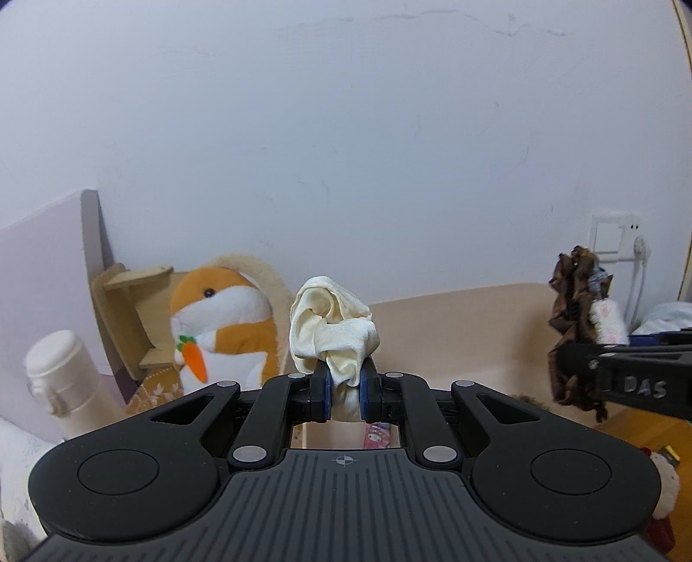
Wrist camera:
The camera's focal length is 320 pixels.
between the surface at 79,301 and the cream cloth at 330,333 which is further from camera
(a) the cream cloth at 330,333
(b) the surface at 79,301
b
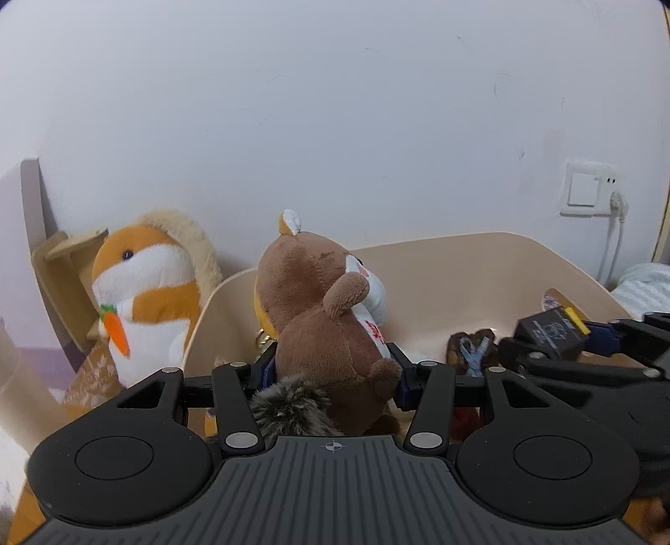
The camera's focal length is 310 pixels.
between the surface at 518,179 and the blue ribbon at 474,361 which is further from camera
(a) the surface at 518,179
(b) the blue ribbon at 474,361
a
